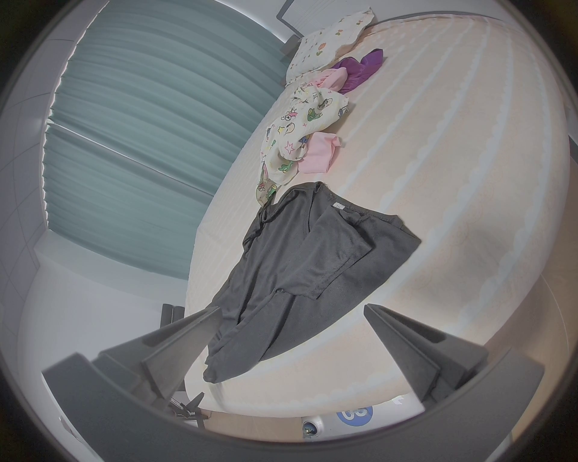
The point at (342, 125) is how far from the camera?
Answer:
29.7 centimeters
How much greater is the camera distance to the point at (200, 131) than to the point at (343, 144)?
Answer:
91.1 centimeters
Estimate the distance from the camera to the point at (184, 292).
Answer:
210.5 centimeters
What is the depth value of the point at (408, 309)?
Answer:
12.2 centimeters
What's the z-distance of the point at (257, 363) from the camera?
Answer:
23.7 centimeters
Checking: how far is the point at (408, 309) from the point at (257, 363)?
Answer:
27.2 centimeters
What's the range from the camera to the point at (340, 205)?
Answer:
23.1 centimeters
